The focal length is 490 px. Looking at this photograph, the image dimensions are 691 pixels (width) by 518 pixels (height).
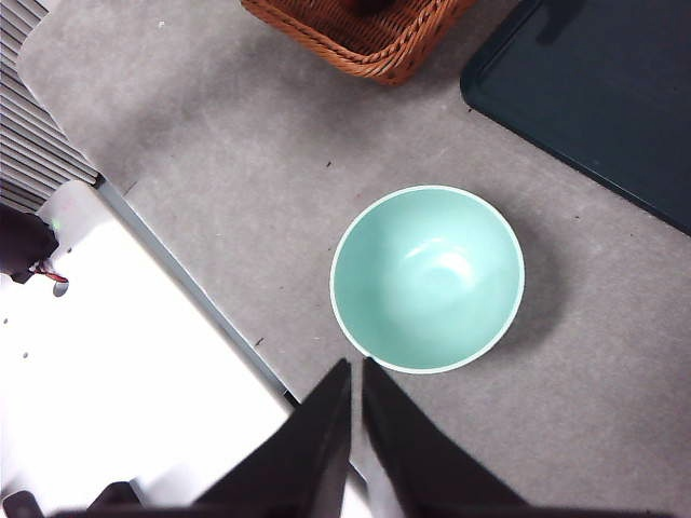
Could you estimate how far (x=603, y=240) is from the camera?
1.058ft

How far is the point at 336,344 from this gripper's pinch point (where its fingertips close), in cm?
24.2

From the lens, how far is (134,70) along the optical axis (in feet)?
1.770

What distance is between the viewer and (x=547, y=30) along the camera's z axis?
381 millimetres

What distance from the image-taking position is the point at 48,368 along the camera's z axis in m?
0.448

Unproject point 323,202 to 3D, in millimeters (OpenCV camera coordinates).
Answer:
(-26, -46, 405)

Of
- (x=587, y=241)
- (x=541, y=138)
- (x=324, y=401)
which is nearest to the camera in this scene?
(x=324, y=401)

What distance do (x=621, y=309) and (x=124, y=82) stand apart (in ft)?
1.740

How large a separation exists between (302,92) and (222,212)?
0.436 feet

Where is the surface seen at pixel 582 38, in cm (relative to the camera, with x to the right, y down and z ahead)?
(17.2, -16.5, 36.8)

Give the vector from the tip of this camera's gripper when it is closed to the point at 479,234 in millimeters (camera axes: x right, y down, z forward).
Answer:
(83, -45, 200)

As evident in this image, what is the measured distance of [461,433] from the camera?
1.031ft

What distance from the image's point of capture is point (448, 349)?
303 millimetres

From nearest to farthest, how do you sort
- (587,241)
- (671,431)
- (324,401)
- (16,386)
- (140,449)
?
(324,401), (671,431), (587,241), (140,449), (16,386)

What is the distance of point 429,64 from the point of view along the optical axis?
412 mm

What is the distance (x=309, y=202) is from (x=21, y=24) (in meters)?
1.073

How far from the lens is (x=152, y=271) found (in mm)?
442

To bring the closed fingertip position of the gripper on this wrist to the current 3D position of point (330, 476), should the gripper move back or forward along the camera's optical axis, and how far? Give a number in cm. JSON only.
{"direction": "back", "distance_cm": 3.7}

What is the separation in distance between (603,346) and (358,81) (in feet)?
0.949

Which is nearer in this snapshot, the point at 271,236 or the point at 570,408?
the point at 570,408

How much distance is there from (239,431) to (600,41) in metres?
0.395

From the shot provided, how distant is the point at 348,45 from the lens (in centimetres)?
43.8

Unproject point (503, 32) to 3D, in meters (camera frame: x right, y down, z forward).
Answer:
(0.120, -0.180, 0.392)

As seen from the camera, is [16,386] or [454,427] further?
[16,386]

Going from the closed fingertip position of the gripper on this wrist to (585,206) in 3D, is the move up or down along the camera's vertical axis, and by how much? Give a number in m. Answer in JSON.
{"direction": "up", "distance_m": 0.064}

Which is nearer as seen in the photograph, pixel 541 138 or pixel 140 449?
pixel 541 138

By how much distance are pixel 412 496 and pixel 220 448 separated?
1.099 ft
